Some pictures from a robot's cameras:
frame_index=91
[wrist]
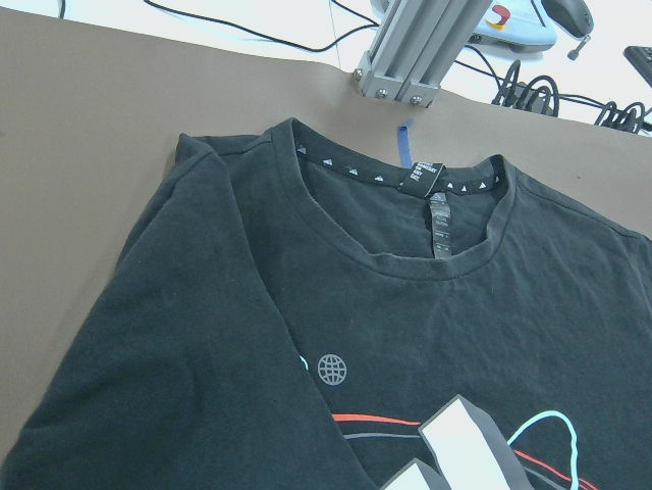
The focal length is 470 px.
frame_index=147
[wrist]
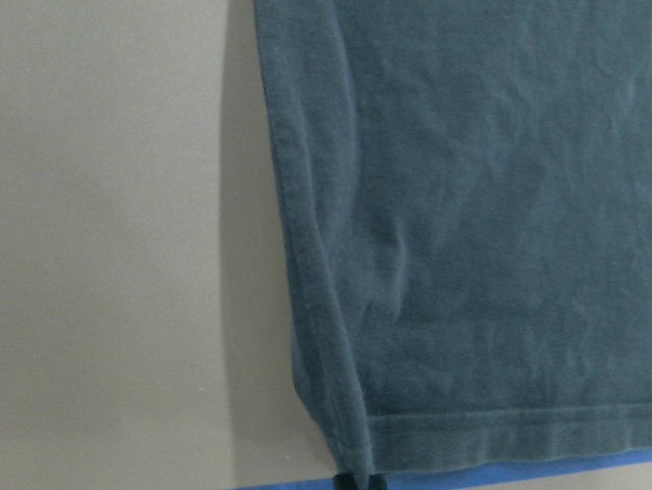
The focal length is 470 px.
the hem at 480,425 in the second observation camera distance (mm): 201
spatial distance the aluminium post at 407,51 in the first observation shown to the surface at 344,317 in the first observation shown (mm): 217
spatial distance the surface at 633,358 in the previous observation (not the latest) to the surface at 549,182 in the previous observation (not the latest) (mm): 164
